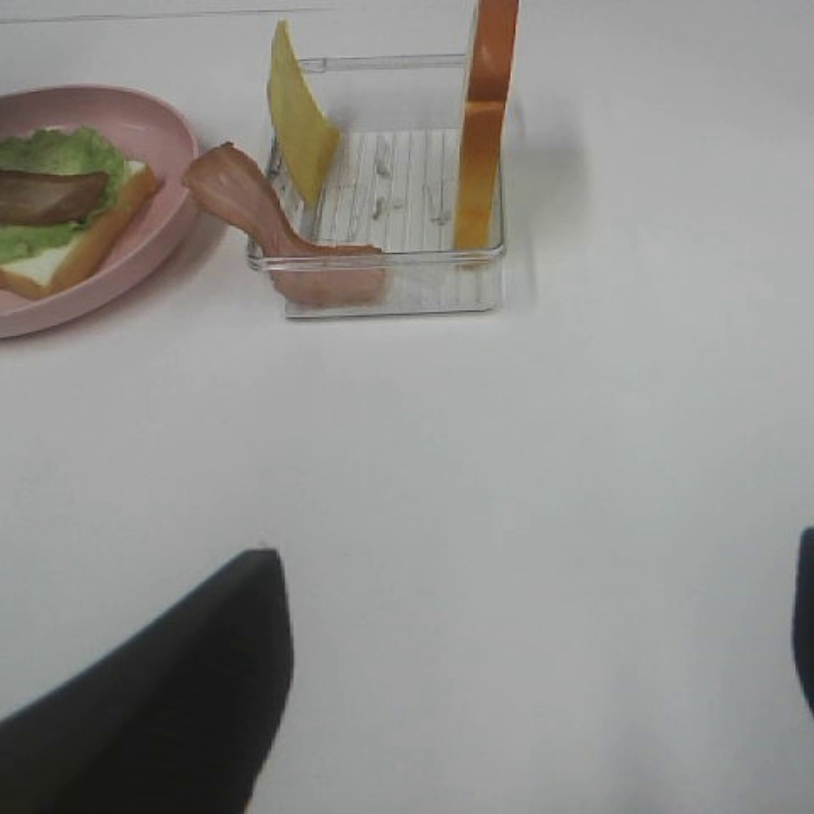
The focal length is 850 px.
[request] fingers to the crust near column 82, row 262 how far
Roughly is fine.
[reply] Approximately 0.44 metres.
